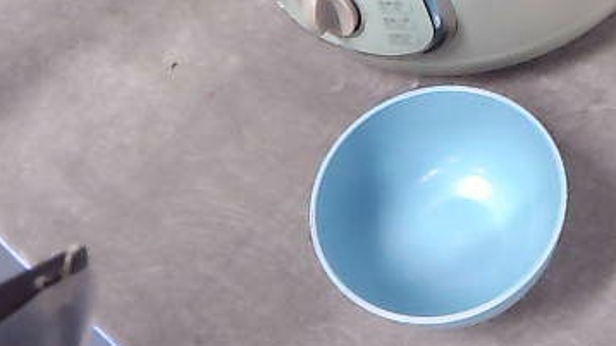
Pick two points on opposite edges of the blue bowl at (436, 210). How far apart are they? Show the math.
True size: about 12.2 cm
Opposite edges: (310, 205), (565, 205)
Size in the image = 565 - 310 = 255 px
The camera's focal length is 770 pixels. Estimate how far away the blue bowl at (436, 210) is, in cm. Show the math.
Distance from the camera = focal length * true size / size in the image = 770 * 12.2 / 255 = 36.8 cm
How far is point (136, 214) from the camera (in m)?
0.470
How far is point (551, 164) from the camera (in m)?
0.352
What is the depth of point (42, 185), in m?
0.502
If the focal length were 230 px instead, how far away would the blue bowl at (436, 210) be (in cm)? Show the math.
Distance from the camera = focal length * true size / size in the image = 230 * 12.2 / 255 = 11.0 cm
